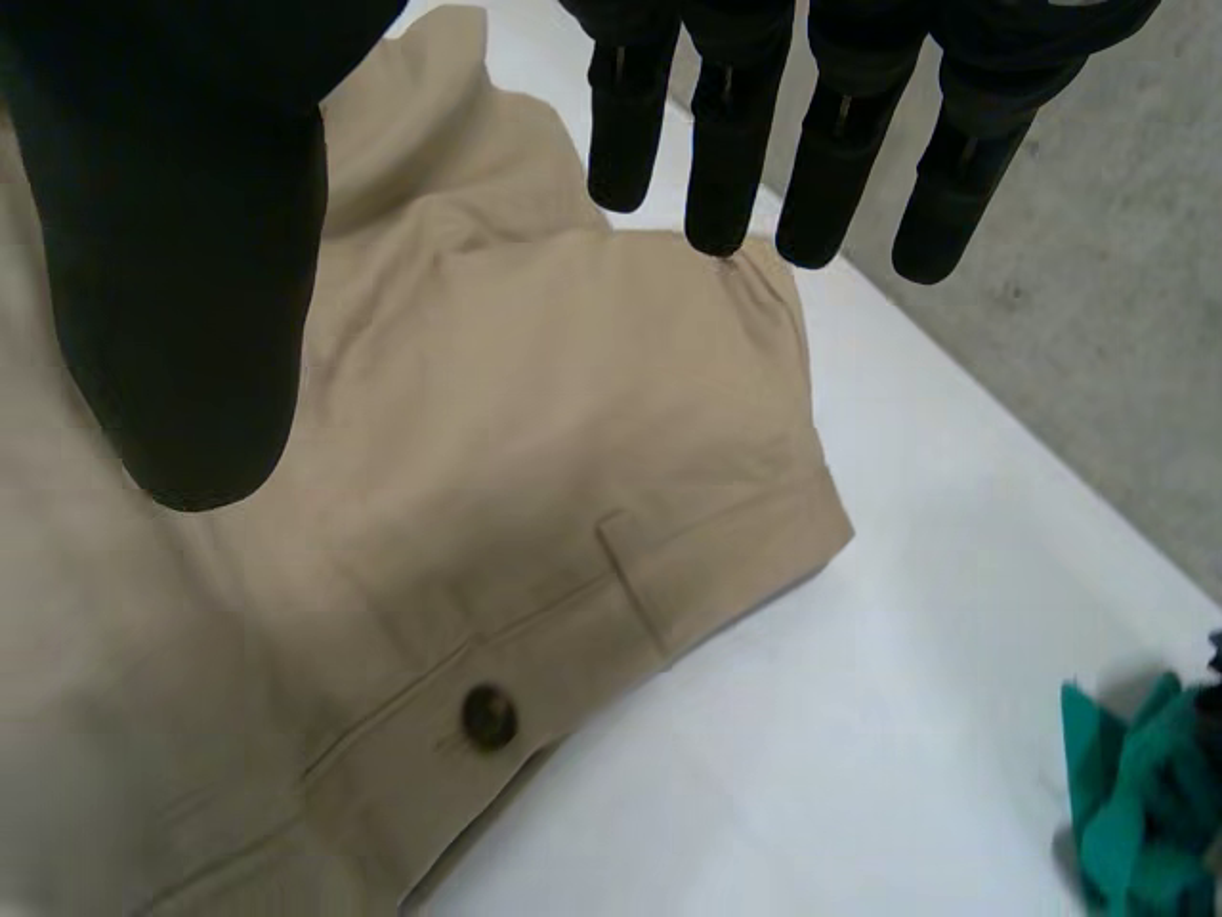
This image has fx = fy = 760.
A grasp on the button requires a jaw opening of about 2 centimetres.
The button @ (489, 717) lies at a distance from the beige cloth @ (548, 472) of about 11 centimetres.
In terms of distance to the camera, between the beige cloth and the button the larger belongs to the beige cloth.
